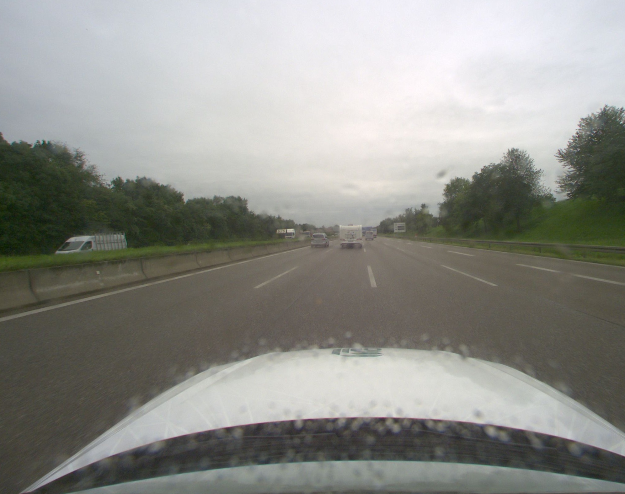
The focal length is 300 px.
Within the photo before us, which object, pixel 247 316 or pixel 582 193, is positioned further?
pixel 582 193

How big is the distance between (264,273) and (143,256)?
167 inches

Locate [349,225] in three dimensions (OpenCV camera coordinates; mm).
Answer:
(4153, -2304, 31961)

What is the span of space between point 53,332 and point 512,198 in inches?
1926

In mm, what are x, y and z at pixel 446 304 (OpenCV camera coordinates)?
(2828, 1197, 6119)

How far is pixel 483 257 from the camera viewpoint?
57.4ft

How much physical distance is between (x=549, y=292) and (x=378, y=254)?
1485 cm

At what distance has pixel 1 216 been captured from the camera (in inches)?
1379

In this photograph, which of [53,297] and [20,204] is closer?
[53,297]

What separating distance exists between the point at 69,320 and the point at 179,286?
3542 mm

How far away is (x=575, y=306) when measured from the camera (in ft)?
18.0

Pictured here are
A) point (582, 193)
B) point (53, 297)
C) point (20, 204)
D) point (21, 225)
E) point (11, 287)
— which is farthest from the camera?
point (21, 225)

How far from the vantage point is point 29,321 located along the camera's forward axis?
643 cm

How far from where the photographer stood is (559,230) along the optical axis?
3201 centimetres

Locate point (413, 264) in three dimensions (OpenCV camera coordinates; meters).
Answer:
(4.93, 0.85, 14.25)

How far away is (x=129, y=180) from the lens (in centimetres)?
6093

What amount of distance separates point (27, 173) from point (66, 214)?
585cm

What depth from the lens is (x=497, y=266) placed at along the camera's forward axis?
41.3ft

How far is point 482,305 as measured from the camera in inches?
237

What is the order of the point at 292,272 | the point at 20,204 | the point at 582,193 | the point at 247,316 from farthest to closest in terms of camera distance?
the point at 20,204
the point at 582,193
the point at 292,272
the point at 247,316

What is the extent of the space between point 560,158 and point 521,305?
124 feet

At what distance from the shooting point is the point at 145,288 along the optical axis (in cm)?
976
